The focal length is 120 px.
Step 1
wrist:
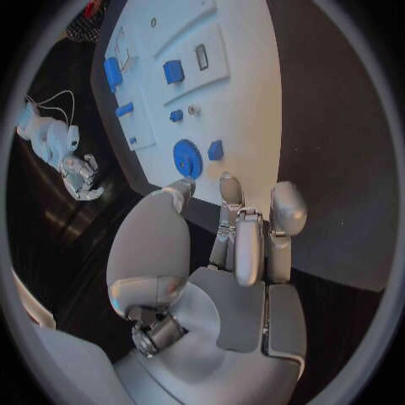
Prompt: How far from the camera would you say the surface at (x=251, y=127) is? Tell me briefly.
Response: Depth: 0.112 m.

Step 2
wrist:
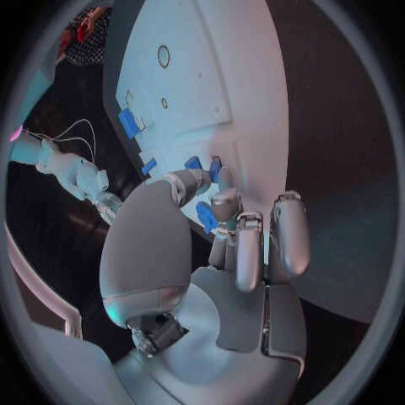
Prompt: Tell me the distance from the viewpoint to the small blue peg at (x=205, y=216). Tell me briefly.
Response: It's about 0.237 m away.

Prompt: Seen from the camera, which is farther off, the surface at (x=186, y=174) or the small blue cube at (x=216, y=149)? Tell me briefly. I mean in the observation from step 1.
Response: I'd go with the surface at (x=186, y=174).

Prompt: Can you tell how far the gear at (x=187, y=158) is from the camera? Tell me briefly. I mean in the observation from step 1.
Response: About 0.177 m.

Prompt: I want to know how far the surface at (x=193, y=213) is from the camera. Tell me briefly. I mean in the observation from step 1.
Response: 0.311 m, roughly.

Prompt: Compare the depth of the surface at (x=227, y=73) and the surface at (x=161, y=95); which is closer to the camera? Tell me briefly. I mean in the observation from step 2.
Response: The surface at (x=227, y=73).

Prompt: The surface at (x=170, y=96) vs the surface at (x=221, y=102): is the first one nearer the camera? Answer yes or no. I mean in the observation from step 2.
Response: No

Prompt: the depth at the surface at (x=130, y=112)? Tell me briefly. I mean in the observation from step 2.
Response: I'd say 0.208 m.

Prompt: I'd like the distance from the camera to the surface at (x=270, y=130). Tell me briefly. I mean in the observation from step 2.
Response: It's 0.080 m away.

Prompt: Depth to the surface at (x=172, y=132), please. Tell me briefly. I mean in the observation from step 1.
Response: Depth: 0.186 m.

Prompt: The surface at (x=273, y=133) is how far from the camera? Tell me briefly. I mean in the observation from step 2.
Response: 0.080 m.

